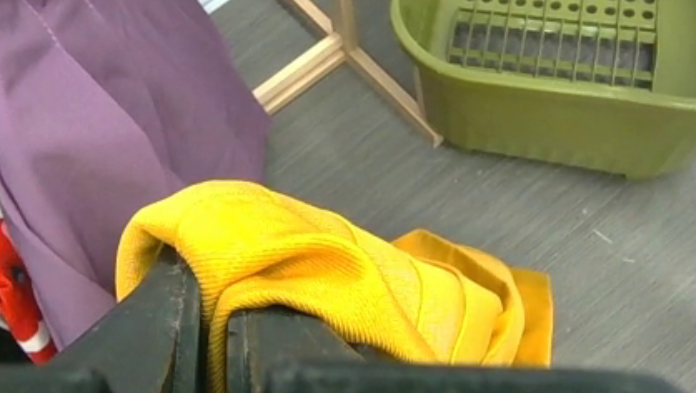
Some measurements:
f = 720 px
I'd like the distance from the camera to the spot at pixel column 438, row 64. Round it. 0.54 m
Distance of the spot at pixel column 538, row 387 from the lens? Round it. 0.04 m
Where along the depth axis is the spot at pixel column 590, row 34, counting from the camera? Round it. 0.71 m
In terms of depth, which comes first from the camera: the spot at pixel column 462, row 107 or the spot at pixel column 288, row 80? The spot at pixel column 462, row 107
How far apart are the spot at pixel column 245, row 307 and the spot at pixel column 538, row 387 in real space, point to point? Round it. 0.06 m
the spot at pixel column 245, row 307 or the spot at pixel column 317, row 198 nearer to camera The spot at pixel column 245, row 307
